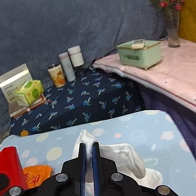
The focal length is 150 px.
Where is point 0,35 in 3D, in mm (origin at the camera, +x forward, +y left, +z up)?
(692, 559, 386)

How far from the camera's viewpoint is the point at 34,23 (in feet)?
2.513

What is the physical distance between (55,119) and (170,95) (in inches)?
18.98

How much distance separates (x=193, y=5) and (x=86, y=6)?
0.736 meters

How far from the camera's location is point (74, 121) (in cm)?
69.6

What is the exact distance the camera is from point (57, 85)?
0.941 m

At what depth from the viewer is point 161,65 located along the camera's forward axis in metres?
0.701

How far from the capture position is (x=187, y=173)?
0.844 feet

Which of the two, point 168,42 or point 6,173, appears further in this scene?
point 168,42

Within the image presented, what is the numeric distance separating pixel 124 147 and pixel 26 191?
87 millimetres

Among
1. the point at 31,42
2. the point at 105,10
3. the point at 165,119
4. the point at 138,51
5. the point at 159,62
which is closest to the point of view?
the point at 165,119

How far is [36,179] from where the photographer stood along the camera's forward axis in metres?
0.319

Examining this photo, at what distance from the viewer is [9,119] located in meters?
0.866

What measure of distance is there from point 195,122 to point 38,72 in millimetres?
943

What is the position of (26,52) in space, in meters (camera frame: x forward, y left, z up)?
(0.829, 0.434, 0.292)

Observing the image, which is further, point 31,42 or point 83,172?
point 31,42

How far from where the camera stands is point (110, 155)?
0.396ft

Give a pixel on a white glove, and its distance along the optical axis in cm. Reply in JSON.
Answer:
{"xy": [122, 159], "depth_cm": 11.8}
